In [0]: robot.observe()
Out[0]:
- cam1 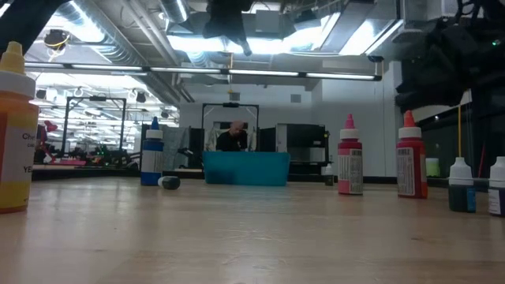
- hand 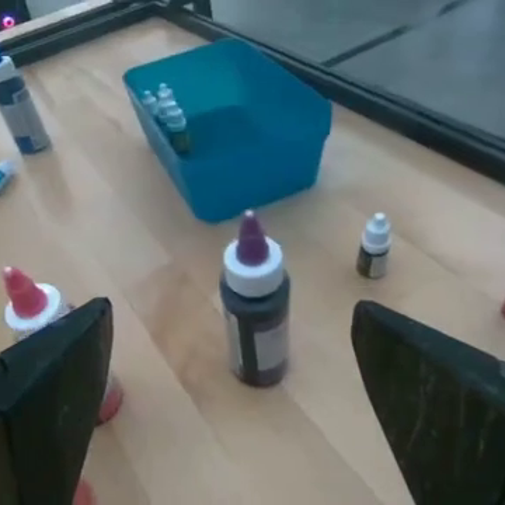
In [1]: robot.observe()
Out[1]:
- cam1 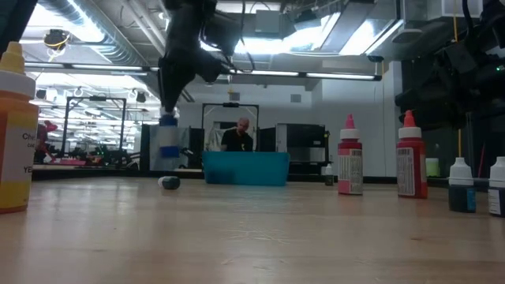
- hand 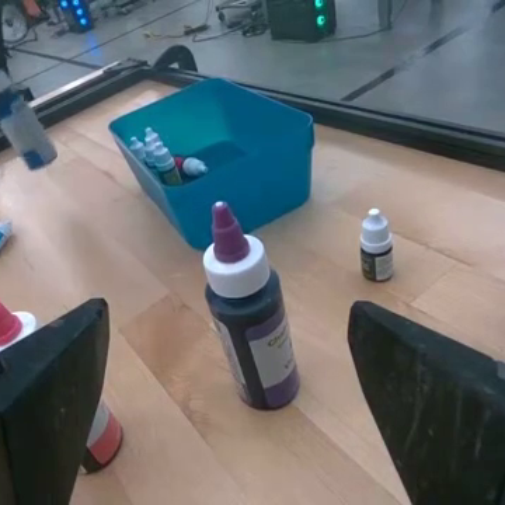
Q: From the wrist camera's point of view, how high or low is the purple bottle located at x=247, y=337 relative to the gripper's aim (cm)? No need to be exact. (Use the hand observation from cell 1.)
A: 5 down
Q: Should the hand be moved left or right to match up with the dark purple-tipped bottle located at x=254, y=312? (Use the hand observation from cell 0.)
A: right
